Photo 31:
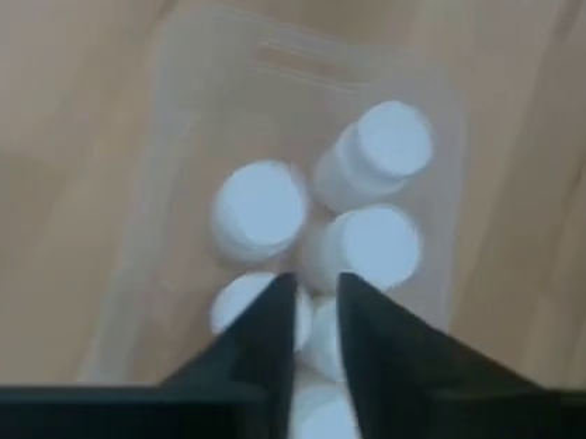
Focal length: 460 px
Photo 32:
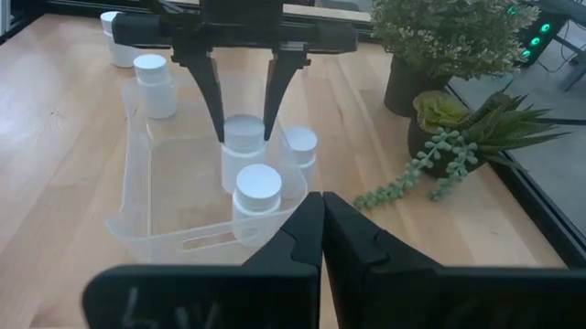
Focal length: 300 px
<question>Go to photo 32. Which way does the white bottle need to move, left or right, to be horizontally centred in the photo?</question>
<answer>right</answer>
